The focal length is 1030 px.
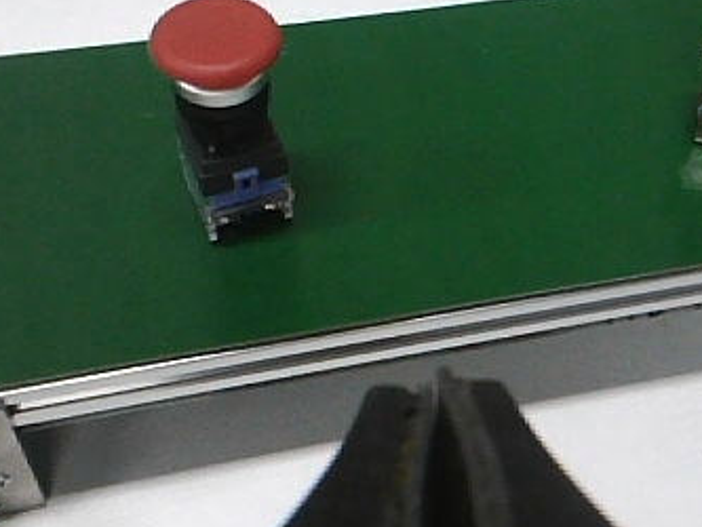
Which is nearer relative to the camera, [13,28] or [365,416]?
[365,416]

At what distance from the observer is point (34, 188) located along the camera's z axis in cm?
36.7

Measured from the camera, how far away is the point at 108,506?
0.37 m

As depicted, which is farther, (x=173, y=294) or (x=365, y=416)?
(x=173, y=294)

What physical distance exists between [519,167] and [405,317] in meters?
0.08

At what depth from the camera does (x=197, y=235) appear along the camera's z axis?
1.158ft

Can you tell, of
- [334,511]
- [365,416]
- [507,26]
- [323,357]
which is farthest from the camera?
[507,26]

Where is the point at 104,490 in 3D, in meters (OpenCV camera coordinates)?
(-0.085, 0.079, 0.374)

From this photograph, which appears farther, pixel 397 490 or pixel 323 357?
pixel 323 357

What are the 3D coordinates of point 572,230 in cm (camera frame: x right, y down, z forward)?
(7.6, -1.1, 35.1)

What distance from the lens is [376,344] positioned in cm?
33.7

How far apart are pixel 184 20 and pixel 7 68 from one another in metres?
0.13

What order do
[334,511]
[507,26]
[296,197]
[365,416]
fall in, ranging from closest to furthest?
1. [334,511]
2. [365,416]
3. [296,197]
4. [507,26]

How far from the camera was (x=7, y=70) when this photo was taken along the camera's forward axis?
40.3cm

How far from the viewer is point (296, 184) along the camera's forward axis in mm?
366

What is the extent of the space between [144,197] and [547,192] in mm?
141

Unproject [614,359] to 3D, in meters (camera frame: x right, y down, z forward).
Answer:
(0.104, 0.038, 0.402)

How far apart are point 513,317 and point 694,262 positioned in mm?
65

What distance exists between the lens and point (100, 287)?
1.118 ft

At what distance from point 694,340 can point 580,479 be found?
0.08 meters

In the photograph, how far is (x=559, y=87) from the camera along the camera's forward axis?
394 millimetres

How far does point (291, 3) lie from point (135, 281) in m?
0.24

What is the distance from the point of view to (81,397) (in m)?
0.33
